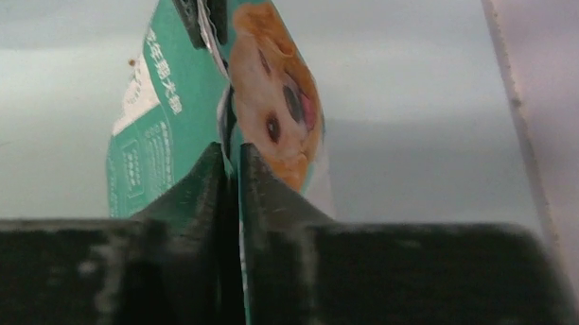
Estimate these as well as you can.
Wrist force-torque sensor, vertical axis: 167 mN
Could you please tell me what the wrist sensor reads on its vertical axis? The wrist sensor reads 167 mN on its vertical axis.
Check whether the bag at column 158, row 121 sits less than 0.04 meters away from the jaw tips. no
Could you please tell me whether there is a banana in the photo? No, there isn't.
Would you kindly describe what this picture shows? A blurry view shows dark gripper parts in front of a teal item printed with an orange dog-like face and white characters, on a pale surface.
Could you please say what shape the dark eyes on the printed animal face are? Roughly round or oval.
